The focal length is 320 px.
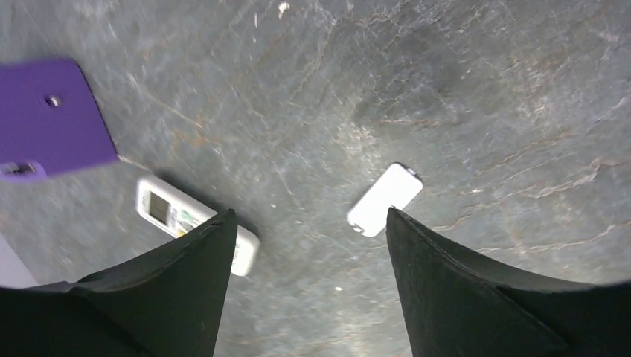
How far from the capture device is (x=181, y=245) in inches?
3.88

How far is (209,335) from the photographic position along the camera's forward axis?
0.111 metres

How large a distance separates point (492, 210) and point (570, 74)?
9.2 cm

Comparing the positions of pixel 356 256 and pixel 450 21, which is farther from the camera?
pixel 356 256

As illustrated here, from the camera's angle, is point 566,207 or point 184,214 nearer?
point 566,207

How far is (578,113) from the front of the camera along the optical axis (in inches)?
7.05

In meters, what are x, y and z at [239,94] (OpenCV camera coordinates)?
(-0.058, -0.066, 0.253)

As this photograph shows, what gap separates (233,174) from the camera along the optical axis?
0.942 feet

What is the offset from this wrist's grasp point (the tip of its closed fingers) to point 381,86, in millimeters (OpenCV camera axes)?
(46, -78, 63)

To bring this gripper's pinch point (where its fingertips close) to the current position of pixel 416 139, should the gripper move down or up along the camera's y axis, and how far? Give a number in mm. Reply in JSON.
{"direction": "up", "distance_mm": 44}

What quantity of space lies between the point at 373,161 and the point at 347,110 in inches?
1.63

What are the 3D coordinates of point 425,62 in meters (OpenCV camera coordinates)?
(0.069, -0.072, 0.197)

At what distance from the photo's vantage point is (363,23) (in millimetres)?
201

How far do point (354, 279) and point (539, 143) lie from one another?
174 millimetres

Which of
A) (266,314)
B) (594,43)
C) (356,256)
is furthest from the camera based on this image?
(266,314)

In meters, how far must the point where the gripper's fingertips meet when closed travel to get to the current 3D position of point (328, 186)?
0.108

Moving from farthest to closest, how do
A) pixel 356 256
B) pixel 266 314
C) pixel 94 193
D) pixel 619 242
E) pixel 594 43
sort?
pixel 94 193
pixel 266 314
pixel 356 256
pixel 619 242
pixel 594 43

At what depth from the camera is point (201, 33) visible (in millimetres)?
245

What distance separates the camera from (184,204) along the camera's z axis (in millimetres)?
295

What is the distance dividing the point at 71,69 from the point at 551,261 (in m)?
0.426

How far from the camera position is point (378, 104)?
0.714 feet

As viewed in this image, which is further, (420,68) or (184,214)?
(184,214)

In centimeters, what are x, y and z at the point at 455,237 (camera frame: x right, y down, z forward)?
(10.3, 4.3, 23.4)

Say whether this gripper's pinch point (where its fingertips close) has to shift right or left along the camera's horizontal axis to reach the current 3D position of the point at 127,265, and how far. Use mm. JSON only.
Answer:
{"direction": "left", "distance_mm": 48}

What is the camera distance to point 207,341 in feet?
0.358

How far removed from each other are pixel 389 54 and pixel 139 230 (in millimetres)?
331
